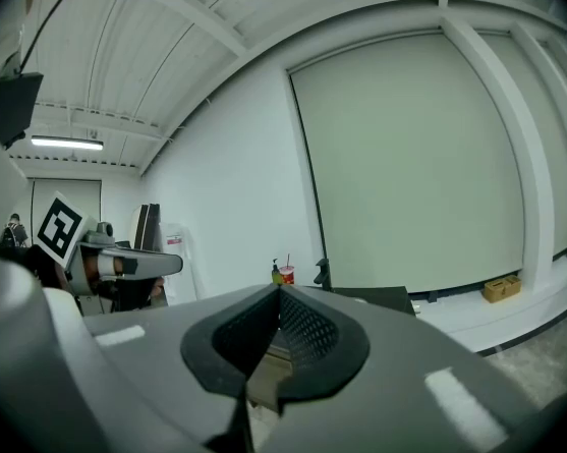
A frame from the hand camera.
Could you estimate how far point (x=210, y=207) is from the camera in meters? Approx. 1.40 metres.
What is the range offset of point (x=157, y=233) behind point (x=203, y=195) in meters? Approx. 0.64 metres.
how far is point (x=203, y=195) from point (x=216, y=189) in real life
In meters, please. Approx. 0.23 metres.
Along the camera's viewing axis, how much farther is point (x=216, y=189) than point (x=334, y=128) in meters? Approx. 0.43 metres.
